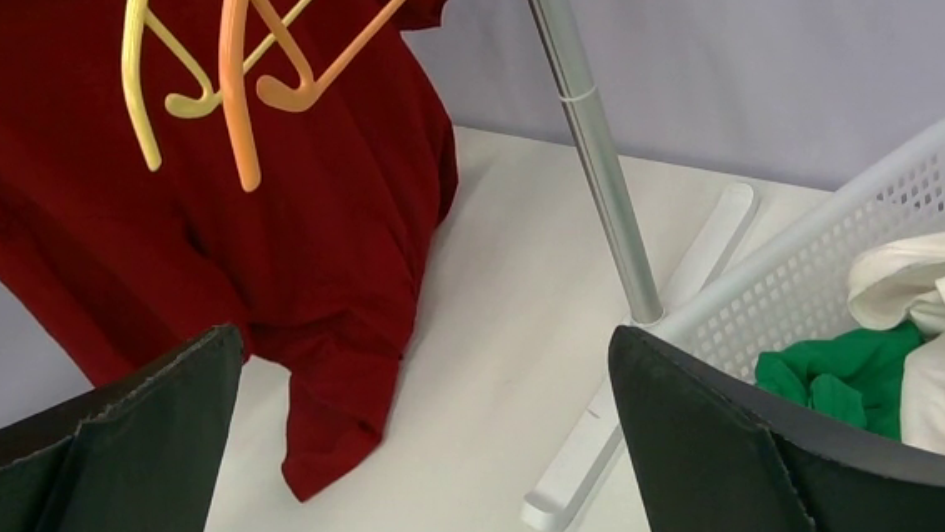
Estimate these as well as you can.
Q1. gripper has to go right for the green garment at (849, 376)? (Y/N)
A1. Y

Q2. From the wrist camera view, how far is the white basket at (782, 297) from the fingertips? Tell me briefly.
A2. 39.7 centimetres away.

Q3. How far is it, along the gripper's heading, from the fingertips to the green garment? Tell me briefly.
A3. 12.0 centimetres from the fingertips.

